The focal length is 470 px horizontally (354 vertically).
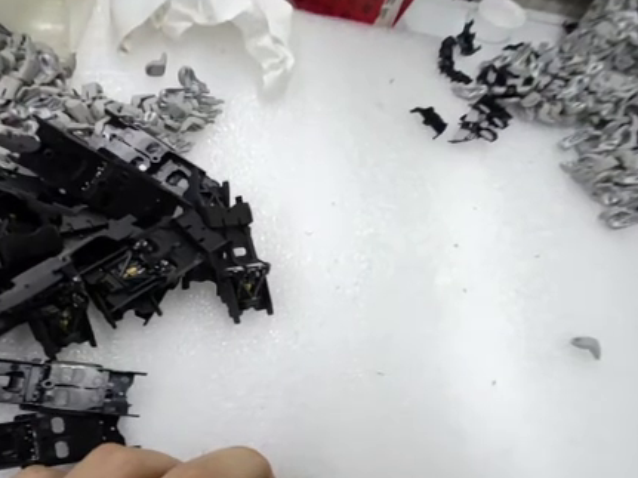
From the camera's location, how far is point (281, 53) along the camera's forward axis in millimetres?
252

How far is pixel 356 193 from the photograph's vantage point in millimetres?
246

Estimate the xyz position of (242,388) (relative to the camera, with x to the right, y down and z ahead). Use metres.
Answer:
(-0.026, 0.073, 0.168)

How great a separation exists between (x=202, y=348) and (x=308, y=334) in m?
0.04

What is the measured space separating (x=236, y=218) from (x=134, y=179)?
41mm

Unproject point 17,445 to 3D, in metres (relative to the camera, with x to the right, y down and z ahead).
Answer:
(-0.091, 0.081, 0.114)

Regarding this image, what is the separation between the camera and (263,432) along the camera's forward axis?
0.530 feet

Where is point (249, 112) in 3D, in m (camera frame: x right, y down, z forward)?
(-0.035, -0.075, 0.248)

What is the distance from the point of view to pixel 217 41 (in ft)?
0.86

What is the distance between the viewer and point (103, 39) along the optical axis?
0.24m

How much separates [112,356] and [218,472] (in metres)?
0.07

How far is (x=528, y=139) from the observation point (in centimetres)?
31.2

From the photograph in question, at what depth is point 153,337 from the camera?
165 mm

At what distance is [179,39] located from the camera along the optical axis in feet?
0.83

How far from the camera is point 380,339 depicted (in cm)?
20.6
